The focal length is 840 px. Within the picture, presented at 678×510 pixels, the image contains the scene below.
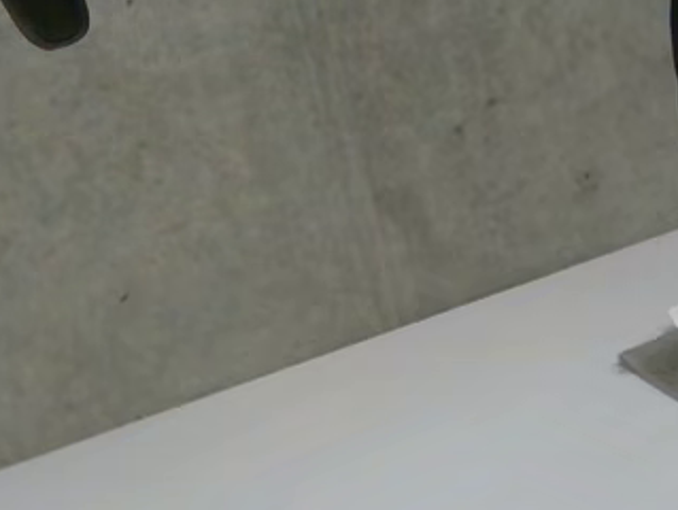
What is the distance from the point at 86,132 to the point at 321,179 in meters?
0.189

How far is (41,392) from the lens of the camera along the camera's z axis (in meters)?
0.670

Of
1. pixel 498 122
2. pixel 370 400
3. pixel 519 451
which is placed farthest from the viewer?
pixel 498 122

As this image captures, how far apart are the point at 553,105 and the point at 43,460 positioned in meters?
0.521

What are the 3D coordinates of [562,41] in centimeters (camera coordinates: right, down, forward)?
(19.9, -19.1, 73.2)

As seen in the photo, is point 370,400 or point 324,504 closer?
point 324,504

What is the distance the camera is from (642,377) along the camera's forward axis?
19.90 inches

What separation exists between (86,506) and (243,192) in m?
0.265

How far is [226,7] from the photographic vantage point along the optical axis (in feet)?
2.150

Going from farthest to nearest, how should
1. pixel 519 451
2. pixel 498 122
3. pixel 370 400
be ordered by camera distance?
pixel 498 122 > pixel 370 400 > pixel 519 451

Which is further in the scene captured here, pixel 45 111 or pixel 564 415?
pixel 45 111

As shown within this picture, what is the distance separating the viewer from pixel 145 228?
66.9 cm

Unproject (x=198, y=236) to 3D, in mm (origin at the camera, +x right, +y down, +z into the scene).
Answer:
(-112, -15, 681)

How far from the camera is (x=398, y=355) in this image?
26.40 inches

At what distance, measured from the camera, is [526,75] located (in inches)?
28.69

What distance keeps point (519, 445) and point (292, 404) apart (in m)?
0.208

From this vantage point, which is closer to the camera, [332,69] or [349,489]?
[349,489]

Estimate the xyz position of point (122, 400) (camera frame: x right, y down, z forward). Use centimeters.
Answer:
(-17.5, 11.8, 68.7)

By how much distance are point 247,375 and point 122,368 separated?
102 millimetres

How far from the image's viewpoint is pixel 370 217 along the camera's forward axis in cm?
71.5

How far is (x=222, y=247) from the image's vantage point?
68.7 centimetres

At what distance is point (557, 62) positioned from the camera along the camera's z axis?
2.409ft

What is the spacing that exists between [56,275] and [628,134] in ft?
1.694
